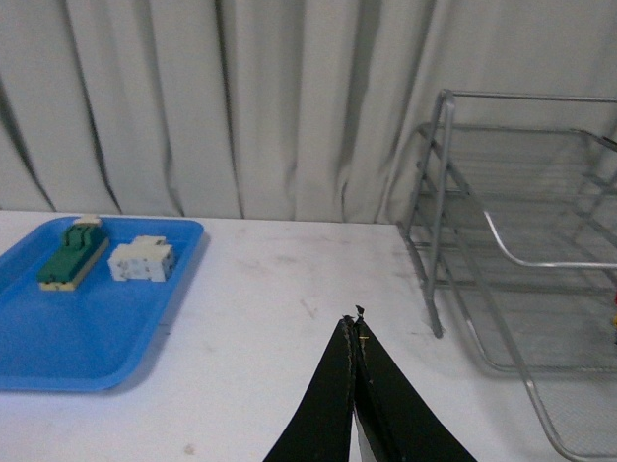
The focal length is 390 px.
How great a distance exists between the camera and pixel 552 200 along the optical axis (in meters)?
0.641

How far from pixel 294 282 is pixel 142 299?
0.202m

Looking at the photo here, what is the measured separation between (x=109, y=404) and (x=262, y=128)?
16.01 inches

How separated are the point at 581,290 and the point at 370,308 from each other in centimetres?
31.0

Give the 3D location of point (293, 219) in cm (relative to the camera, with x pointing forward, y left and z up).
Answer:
(69.6, 2.7, 2.1)

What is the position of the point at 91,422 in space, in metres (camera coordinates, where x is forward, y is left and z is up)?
(0.366, 0.205, -0.181)

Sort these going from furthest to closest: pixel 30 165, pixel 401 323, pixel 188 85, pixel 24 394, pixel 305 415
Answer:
1. pixel 30 165
2. pixel 188 85
3. pixel 401 323
4. pixel 24 394
5. pixel 305 415

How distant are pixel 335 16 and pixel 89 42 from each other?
32.9cm

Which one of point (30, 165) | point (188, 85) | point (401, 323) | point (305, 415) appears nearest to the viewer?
point (305, 415)

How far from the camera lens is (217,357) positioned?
0.439m

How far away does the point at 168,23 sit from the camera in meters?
0.504

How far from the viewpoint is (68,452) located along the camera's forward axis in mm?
342

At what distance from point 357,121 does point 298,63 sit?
0.120m

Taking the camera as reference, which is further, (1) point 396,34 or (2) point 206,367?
(1) point 396,34

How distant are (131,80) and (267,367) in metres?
0.429

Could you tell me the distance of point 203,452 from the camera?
347 millimetres

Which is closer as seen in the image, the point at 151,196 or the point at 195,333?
the point at 195,333

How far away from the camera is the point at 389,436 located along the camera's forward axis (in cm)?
6.3

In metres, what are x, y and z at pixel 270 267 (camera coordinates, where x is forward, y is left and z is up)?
(0.586, 0.056, -0.054)

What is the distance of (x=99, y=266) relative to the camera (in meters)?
0.565

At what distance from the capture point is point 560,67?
0.536 meters

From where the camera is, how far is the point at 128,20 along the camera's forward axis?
0.504m

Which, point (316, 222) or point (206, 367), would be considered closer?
point (206, 367)
